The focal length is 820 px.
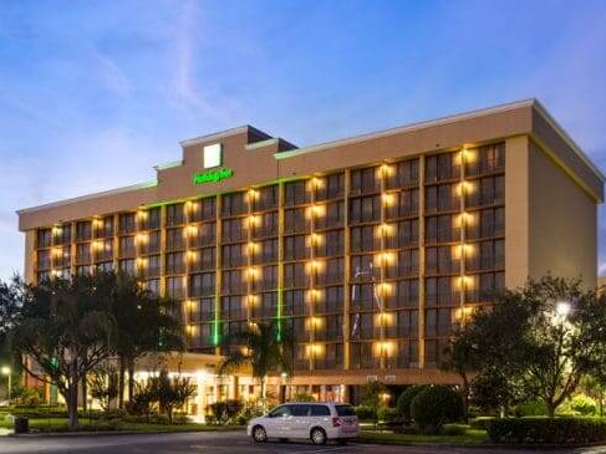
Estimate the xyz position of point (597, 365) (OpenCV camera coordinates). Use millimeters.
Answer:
(13347, 6251, 36346)

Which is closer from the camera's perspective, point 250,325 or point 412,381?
point 250,325

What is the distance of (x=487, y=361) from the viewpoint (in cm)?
3893

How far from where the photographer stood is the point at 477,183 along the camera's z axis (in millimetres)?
76695

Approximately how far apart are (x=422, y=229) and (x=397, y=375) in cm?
1411

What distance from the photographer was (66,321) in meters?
45.3

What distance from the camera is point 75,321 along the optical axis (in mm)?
45527

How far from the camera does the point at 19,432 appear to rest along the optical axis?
4117 cm

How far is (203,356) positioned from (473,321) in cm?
3383

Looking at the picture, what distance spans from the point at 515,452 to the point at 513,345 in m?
6.20

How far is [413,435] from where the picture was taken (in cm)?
3833

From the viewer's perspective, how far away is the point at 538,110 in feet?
244

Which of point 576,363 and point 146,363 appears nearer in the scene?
point 576,363

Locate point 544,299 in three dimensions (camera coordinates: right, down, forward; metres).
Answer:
(11.58, 3.46, 38.78)

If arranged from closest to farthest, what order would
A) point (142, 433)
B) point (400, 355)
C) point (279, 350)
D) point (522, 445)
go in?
point (522, 445) < point (142, 433) < point (279, 350) < point (400, 355)

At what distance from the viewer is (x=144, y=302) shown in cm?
5240

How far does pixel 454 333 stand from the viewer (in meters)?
47.0

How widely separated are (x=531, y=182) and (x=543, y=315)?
3809 centimetres

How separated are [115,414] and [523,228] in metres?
38.3

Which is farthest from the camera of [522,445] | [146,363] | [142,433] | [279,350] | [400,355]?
[400,355]

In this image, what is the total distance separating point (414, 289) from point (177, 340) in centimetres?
3205

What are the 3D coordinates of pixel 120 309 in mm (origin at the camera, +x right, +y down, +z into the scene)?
(-10947, 4956, 50205)
